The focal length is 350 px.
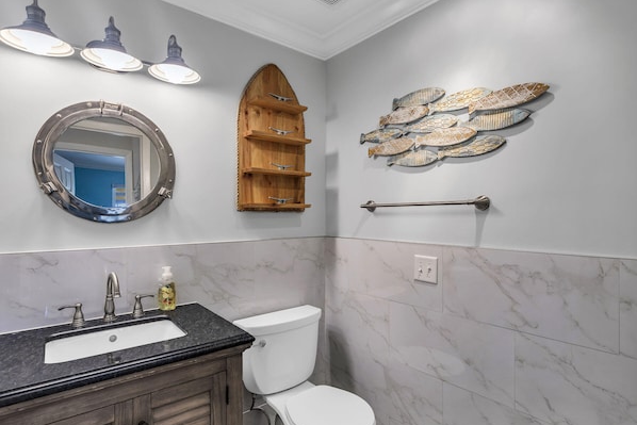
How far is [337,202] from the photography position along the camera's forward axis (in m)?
2.23

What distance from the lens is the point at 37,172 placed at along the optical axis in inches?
55.3

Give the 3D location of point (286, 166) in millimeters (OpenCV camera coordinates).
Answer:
(-189, -268, 2055)

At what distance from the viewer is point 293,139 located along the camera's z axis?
6.56 ft

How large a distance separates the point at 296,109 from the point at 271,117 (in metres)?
0.16

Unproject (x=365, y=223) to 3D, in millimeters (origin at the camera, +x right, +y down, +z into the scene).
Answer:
(277, 62, 2027)

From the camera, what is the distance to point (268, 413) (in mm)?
1949

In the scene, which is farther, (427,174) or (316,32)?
(316,32)

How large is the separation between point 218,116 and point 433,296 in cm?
143

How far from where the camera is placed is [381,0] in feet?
5.97

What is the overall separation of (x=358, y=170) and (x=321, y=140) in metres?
0.38

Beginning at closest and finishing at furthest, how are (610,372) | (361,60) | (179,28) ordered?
(610,372) < (179,28) < (361,60)

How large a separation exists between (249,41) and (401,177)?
115cm

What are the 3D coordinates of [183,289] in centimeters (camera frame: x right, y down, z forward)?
(-67, 38, 174)

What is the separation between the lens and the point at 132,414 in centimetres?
112

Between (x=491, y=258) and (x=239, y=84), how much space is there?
1551 millimetres

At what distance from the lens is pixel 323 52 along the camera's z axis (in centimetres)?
227

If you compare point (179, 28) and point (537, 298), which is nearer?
point (537, 298)

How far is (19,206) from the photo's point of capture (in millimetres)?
1382

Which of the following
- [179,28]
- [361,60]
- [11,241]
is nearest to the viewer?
[11,241]

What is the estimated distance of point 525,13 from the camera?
54.1 inches

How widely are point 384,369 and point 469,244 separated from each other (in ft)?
2.84

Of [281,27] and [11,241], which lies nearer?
[11,241]
